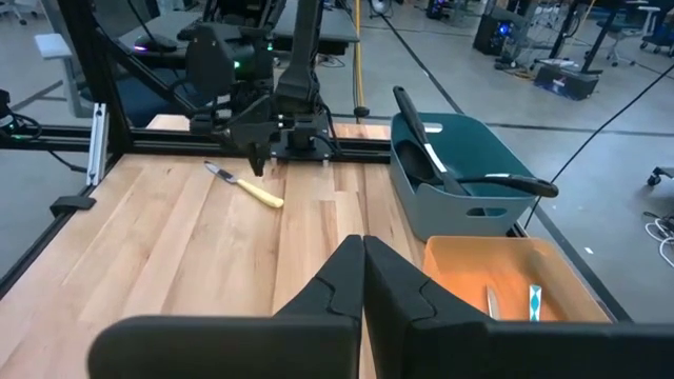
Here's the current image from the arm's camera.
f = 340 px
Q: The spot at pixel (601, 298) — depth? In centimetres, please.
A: 156.8 centimetres
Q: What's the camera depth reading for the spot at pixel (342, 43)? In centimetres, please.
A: 105.1 centimetres
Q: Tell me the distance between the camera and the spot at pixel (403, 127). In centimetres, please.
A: 67.7 centimetres
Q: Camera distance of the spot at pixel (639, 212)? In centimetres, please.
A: 212.7 centimetres
